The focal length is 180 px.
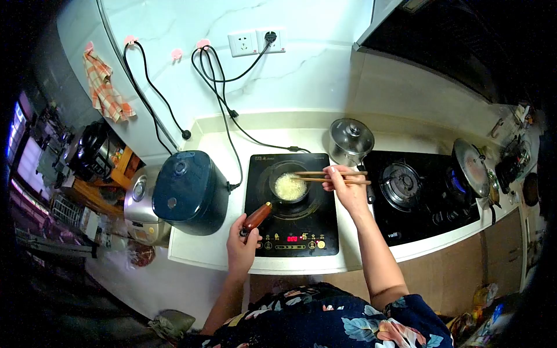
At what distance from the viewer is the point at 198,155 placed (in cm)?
48.8

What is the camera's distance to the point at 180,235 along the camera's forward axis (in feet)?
1.780

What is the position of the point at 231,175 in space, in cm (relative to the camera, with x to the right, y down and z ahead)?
(-17.3, 0.0, 64.1)

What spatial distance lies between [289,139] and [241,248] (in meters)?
0.475

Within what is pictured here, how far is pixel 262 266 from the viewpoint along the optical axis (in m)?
0.494

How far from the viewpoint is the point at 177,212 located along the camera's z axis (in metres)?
0.408

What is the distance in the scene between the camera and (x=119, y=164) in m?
0.524

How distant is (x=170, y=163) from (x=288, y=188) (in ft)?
1.234

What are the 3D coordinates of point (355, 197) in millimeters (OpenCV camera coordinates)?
(160, 47, 346)

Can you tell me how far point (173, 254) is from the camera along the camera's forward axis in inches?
20.52

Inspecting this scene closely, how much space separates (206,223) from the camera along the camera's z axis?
0.473 meters

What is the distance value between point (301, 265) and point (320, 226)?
0.436ft

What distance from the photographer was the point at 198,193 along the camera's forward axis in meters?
0.434

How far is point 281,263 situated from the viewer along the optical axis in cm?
49.3

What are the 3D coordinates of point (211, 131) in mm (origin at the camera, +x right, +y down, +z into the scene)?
(-311, -203, 762)
